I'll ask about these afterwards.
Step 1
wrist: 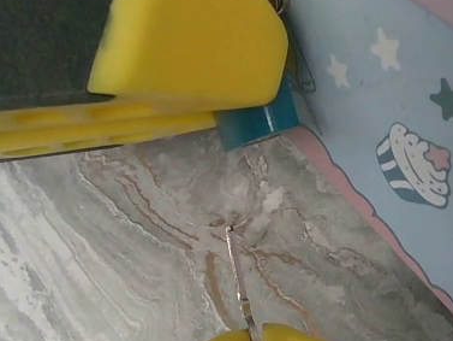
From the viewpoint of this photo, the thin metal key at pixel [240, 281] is 14.5 centimeters away.
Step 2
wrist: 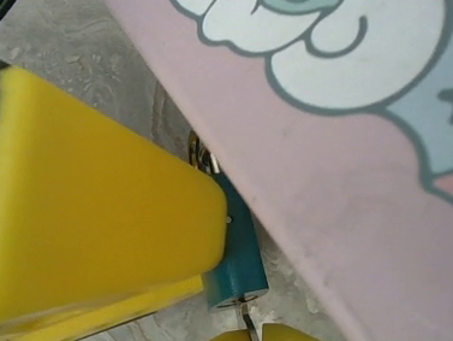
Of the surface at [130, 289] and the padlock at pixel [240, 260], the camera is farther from the padlock at pixel [240, 260].
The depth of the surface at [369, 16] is 6.0 centimeters.
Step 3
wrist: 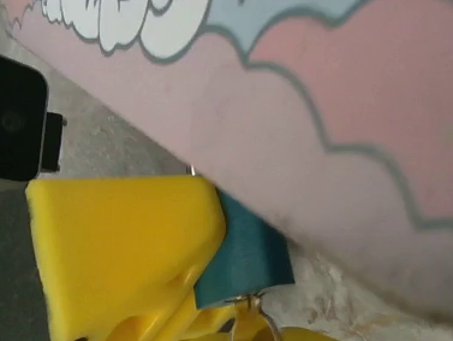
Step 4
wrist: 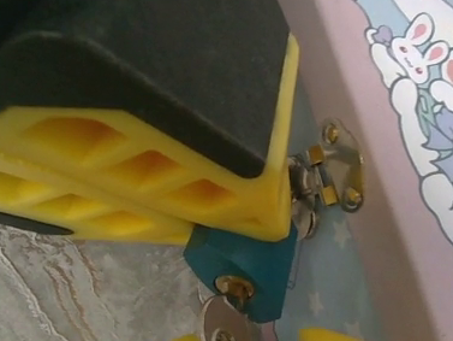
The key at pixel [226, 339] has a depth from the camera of 8.4 centimeters.
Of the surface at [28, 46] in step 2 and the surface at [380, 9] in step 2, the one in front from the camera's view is the surface at [380, 9] in step 2.
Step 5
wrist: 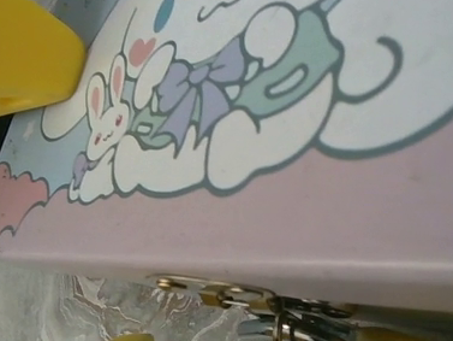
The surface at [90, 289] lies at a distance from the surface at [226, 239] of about 18.3 centimeters.
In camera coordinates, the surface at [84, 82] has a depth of 10.5 centimeters.
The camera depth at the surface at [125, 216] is 7.3 centimeters.
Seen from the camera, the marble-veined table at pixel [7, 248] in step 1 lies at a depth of 17.6 centimeters.
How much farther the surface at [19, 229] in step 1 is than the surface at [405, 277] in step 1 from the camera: 4.6 centimeters.
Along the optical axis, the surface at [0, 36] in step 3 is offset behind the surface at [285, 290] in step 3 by 40.5 centimeters.
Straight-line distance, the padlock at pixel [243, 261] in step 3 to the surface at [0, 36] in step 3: 56.7 centimeters.
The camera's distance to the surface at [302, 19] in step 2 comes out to 6.7 centimeters.
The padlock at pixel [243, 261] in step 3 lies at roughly 9.0 centimeters from the camera.
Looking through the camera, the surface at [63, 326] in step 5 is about 22.9 centimeters away.
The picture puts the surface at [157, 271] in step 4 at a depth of 15.9 centimeters.
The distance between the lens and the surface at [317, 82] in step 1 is 9.3 centimeters.
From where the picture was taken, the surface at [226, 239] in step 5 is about 5.7 centimeters away.
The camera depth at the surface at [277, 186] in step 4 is 7.5 centimeters.
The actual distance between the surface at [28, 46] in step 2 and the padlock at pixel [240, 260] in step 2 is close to 27.8 centimeters.
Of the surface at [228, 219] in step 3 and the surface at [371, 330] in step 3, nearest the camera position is the surface at [228, 219] in step 3.
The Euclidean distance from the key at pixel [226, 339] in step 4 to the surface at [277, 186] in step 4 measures 3.0 centimeters.
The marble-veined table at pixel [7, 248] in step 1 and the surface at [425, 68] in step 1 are 16.1 centimeters apart.
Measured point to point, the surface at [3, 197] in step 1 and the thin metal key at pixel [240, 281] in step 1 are 10.5 centimeters apart.
